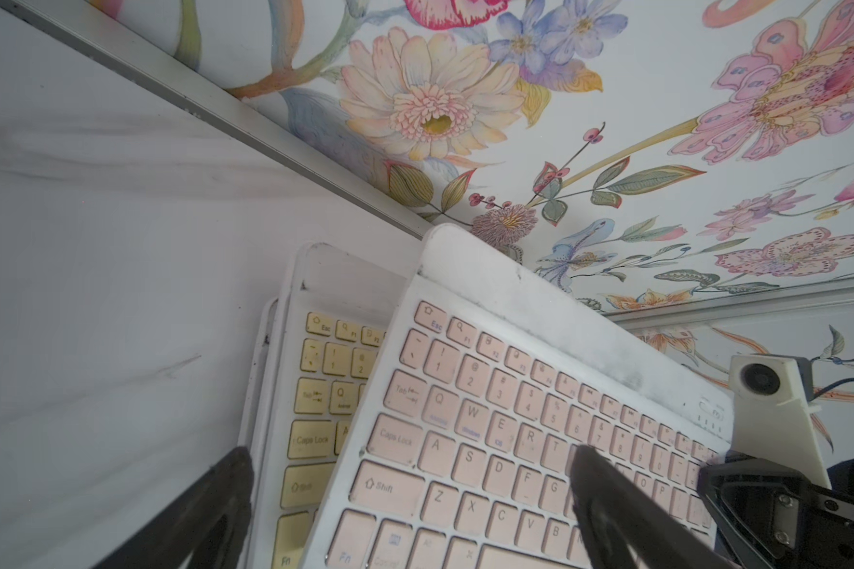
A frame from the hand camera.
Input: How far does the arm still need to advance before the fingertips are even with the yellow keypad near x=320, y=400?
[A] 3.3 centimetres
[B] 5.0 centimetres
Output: [B]
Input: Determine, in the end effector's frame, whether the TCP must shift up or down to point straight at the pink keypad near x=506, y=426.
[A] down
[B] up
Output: [A]
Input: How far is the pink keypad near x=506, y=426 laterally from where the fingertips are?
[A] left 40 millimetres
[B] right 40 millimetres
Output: [B]
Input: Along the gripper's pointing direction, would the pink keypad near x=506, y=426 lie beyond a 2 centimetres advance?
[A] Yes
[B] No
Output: [A]
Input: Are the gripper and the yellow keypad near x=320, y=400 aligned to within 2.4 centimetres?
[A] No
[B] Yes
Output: [A]
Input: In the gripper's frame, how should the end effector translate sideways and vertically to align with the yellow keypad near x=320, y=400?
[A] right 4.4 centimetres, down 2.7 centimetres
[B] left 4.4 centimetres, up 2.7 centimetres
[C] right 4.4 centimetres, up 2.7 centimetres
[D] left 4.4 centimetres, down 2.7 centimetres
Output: [D]
